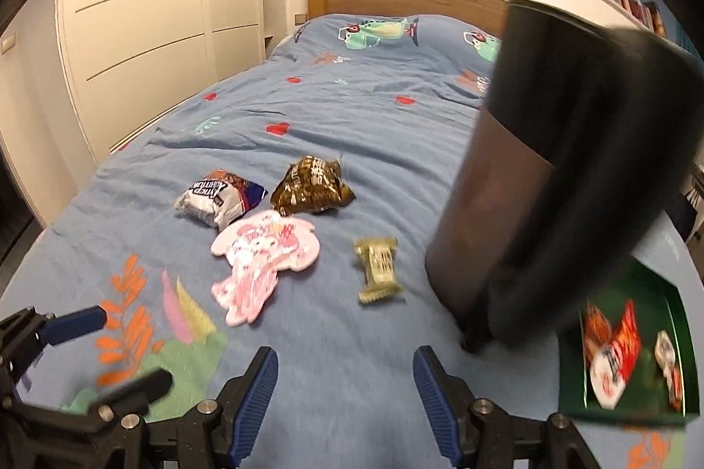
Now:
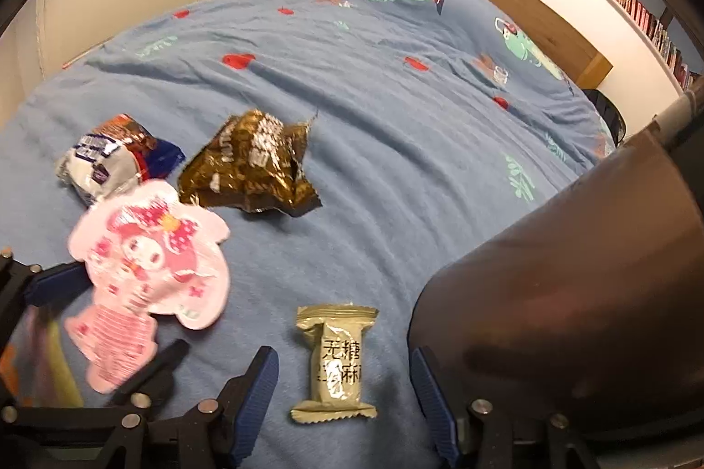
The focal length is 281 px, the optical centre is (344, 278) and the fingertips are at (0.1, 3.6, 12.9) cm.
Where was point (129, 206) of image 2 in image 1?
[250, 223]
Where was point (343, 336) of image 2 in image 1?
[380, 250]
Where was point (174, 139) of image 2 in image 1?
[257, 181]
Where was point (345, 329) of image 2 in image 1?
[381, 248]
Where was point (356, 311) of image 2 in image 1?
[384, 240]
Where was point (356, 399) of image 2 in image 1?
[392, 279]
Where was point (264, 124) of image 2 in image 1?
[315, 162]
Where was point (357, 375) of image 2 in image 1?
[391, 268]
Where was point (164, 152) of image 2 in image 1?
[254, 188]
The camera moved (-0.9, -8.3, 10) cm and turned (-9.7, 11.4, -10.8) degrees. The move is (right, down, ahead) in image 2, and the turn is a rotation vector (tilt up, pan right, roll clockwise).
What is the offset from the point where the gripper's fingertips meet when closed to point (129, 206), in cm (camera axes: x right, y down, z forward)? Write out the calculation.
In image 1: (250, 223)
Lens distortion: too large to triangulate
Depth by eye: about 12.3 cm
Right of the camera: about -12.4 cm
Down from the camera: about -4.2 cm
Offset = (right, down, depth) - fingertips = (-12.4, -4.2, 12.3) - (0.1, 3.6, 12.9) = (-12.5, -7.8, -0.6) cm
If I closed now, would that point be between the fingertips? no
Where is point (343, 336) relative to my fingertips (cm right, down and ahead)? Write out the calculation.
In image 1: (380, 250)
Lens distortion: small
Without the rotation = (380, 250) rotated by (9.7, -11.4, 10.8) degrees = (334, 203)
Parallax in y = 203 - 336 = -133 px
Pixels from centre = 203 - 278 = -75 px
Depth = (focal length * move down - pixels from centre * move ahead) / parallax = (281 * (-8.3) - (-75) * 10) / (-133) = (-2332.3 - (-750)) / (-133) = -1582.3 / (-133) = 11.9 cm
Right of the camera = (x - centre x) * depth / focal length = (343 - 344) * 11.9 / 281 = 0.0 cm
Down from the camera = (y - centre y) * depth / focal length = (336 - 278) * 11.9 / 281 = 2.5 cm
Offset = (right, down, depth) - fingertips = (0.0, 2.5, 11.9) - (0.1, 3.6, 12.9) = (-0.1, -1.1, -1.0) cm
If I closed now, would that point be between the fingertips? maybe
